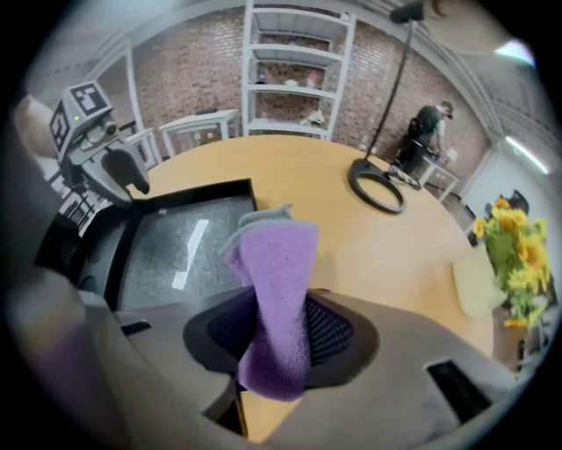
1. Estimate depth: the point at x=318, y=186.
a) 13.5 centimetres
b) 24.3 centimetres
b)
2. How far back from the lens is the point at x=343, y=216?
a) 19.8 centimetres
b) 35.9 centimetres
a)
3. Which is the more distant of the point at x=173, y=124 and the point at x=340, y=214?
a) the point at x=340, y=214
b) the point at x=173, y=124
b)
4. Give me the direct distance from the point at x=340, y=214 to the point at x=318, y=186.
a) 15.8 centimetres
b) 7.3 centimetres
b)
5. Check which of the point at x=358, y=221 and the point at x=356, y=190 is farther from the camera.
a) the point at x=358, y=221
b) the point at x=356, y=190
b)
